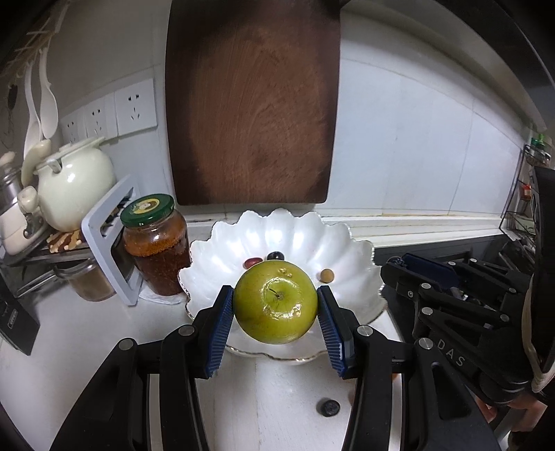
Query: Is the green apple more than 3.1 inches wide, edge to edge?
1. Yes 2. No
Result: 2. No
